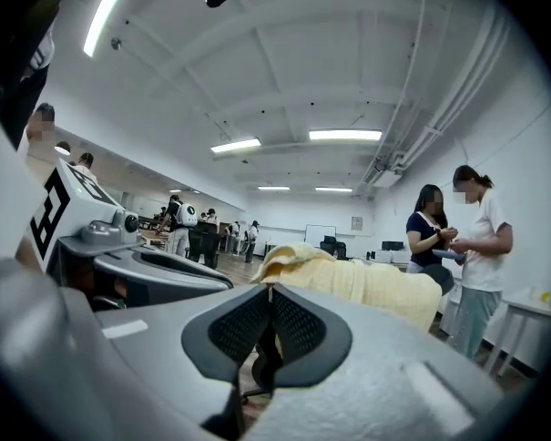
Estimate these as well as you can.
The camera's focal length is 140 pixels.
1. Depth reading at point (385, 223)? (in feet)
12.3ft
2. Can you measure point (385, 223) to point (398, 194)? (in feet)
3.6ft
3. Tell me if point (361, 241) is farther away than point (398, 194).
Yes
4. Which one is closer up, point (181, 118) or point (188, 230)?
Point (188, 230)
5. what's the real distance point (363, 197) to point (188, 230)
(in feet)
19.5ft
